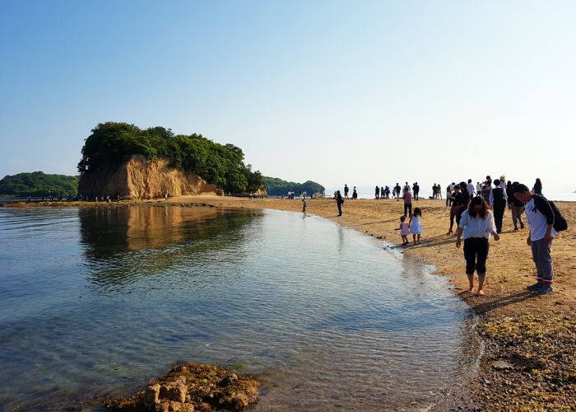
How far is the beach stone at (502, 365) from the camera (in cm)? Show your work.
Edges: (491, 365), (512, 365)
Actual span ~ 30.5 cm
Span in the image = 512 - 491 = 21 px
Focal length ~ 380 px
Distance from the camera = focal length * actual span / span in the image = 380 * 30.5 / 21 = 551.9 cm
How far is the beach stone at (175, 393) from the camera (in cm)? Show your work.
Edges: (160, 391), (187, 391)
Actual span ~ 35.0 cm
Span in the image = 187 - 160 = 27 px
Distance from the camera = focal length * actual span / span in the image = 380 * 35.0 / 27 = 492.6 cm
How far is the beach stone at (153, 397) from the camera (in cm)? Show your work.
Edges: (153, 383), (151, 409)
Actual span ~ 32.0 cm
Span in the image = sqrt((153 - 151)**2 + (409 - 383)**2) = 26 px
Distance from the camera = focal length * actual span / span in the image = 380 * 32.0 / 26 = 467.7 cm
